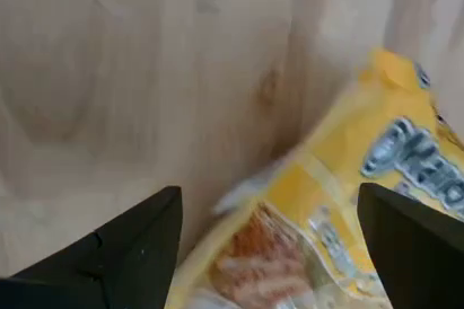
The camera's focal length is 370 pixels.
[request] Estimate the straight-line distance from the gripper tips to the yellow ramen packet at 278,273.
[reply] roughly 29 millimeters
